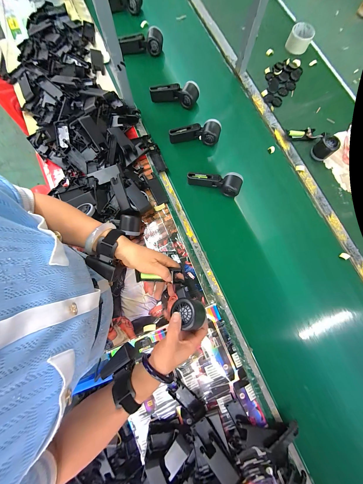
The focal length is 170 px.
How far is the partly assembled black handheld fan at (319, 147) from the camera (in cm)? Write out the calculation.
Edges: (285, 131), (339, 148)
Physical size ≈ 18.4 cm
Size in pixels = √((339 − 285)² + (148 − 131)²) = 57 px
Distance = focal length × physical size ÷ size in pixels = 170 × 18.4 ÷ 57 = 54.9 cm
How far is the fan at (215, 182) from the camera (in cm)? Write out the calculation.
Edges: (187, 173), (240, 190)
Physical size ≈ 17.4 cm
Size in pixels = √((240 − 187)² + (190 − 173)²) = 56 px
Distance = focal length × physical size ÷ size in pixels = 170 × 17.4 ÷ 56 = 52.8 cm
